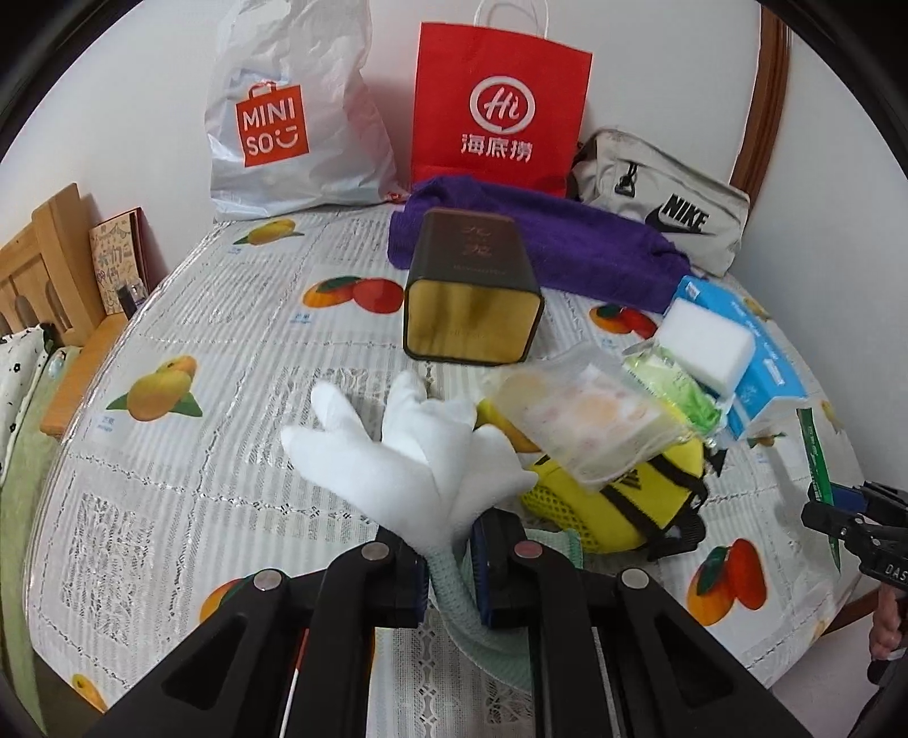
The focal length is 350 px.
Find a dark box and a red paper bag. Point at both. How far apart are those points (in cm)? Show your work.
Dark box: pixel (471, 296), depth ≈ 19.0 cm
Red paper bag: pixel (500, 103), depth ≈ 33.0 cm
Offset in the image plane ≈ 32.6 cm
Depth offset = 33.0 − 19.0 = 14.0 cm
Straight-line distance = √(offset in the image plane² + depth offset²) = √(32.6² + 14.0²) = 35.5 cm
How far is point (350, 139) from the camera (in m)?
0.308
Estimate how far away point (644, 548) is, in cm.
15.1
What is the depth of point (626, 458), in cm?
15.9
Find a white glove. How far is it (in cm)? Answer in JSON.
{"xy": [409, 449], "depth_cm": 11.6}
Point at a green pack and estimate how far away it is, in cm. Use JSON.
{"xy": [676, 381], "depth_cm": 19.8}
